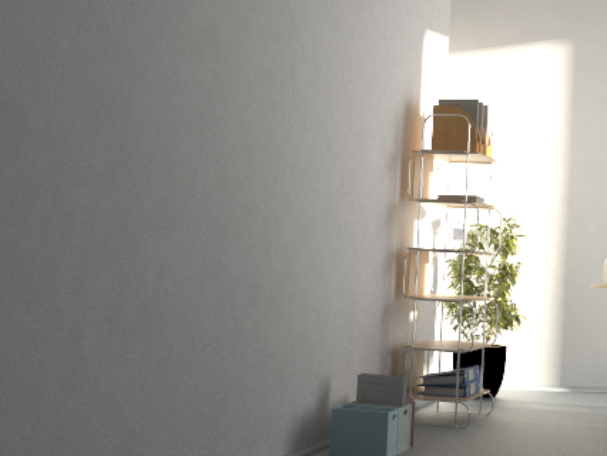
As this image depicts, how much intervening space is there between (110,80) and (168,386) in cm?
103

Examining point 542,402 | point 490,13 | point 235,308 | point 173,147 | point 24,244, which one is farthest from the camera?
point 490,13

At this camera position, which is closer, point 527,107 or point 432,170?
point 432,170

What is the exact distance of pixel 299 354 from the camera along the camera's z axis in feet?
17.1

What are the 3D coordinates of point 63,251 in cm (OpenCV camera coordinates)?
(-63, 6, 345)

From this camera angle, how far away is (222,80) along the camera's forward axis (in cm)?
436

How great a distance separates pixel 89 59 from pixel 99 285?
64cm

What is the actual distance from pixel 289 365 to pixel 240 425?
51 cm

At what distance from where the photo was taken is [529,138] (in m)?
8.27

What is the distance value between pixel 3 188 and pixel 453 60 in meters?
5.41

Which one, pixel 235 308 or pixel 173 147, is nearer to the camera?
pixel 173 147

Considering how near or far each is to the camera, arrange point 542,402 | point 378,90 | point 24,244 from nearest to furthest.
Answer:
point 24,244, point 378,90, point 542,402

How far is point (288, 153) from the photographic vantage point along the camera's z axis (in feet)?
16.3

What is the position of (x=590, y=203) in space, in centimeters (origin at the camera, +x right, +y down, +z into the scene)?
(192, -16, 831)

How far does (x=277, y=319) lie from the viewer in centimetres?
496

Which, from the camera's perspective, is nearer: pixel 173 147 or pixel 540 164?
pixel 173 147

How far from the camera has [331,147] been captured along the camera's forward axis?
546 centimetres

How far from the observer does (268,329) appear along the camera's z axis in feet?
16.0

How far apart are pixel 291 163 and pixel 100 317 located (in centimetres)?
154

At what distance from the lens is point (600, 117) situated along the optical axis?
27.3 ft

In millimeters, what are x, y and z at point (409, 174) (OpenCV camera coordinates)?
(543, -273, 6440)

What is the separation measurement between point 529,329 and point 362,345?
2526 mm

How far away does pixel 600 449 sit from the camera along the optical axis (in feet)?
18.8
